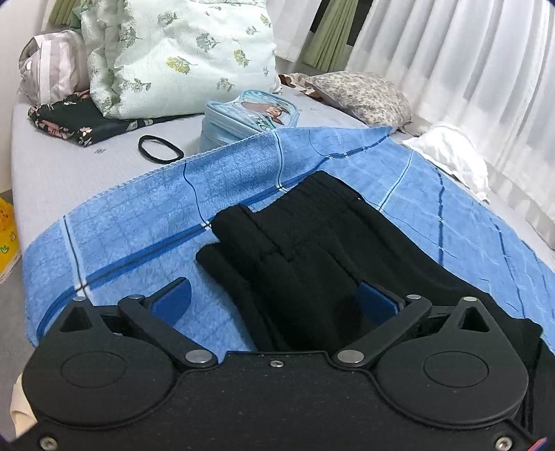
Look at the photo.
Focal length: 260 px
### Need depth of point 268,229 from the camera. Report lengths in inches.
That's 6.7 in.

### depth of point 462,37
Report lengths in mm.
993 mm, roughly.

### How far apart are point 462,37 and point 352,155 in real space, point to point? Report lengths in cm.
My estimate is 151.2 cm.

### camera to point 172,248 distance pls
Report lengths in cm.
Close to 16.4 cm.

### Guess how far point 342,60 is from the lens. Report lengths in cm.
The depth is 148.9 cm.

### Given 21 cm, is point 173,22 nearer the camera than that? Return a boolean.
False

